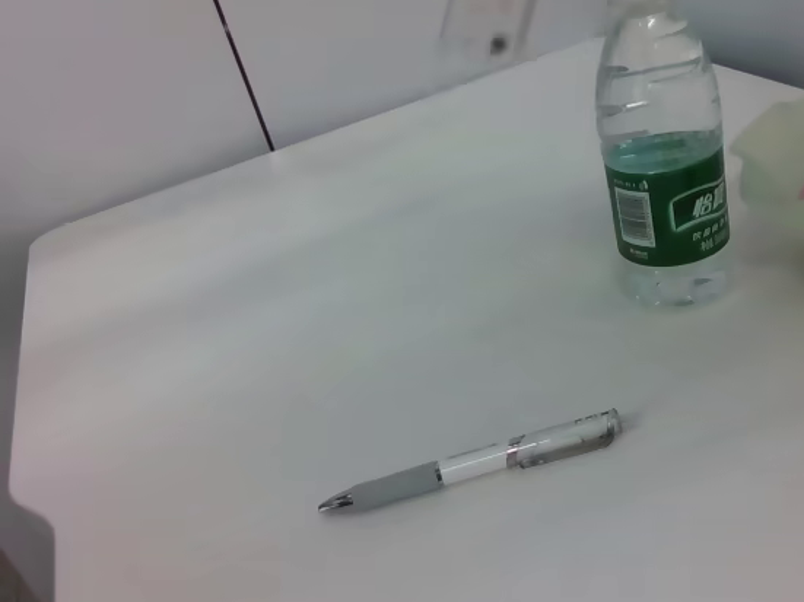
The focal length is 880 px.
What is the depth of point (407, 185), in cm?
69.4
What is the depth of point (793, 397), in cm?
39.0
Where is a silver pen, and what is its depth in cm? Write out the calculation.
Location: (474, 461)
Opposite edges: (318, 510), (621, 424)
Size in the image = √((621 - 318)² + (510 - 424)²) = 315 px
True size ≈ 13.9 cm
Depth = focal length · true size / size in the image = 880 · 13.9 / 315 = 38.8 cm
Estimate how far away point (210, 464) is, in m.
0.44
